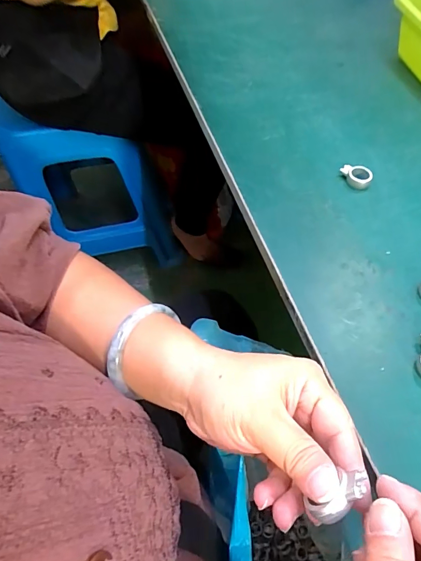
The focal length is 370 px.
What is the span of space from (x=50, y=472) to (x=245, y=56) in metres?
0.548

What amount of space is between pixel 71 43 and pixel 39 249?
0.527m

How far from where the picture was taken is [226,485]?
523 mm

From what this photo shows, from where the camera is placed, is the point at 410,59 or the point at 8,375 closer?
the point at 8,375

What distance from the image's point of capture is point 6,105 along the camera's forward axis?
32.91 inches

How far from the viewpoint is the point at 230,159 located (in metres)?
0.410

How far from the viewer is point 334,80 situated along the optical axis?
51.3 cm

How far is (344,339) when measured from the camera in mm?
277

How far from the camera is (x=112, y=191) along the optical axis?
138.3 centimetres

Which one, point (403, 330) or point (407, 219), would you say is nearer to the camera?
point (403, 330)

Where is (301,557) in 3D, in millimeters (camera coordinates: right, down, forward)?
(188, 551, 698)

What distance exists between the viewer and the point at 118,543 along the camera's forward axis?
0.179m

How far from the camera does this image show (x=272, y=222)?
0.353 m

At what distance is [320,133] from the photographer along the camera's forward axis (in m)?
0.438

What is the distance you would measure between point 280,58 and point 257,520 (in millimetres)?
835

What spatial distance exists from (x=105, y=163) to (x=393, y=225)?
44.54 inches

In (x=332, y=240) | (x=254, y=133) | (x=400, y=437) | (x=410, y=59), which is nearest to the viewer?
(x=400, y=437)

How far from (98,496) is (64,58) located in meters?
0.703

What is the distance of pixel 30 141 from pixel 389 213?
797mm

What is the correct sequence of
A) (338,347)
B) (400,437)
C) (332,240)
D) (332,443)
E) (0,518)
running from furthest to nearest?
(332,240), (338,347), (400,437), (332,443), (0,518)

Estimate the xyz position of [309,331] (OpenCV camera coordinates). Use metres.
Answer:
(0.082, 0.041, 0.284)

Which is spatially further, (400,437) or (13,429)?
(400,437)

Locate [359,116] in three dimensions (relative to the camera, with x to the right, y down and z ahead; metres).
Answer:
(0.199, -0.213, 0.463)
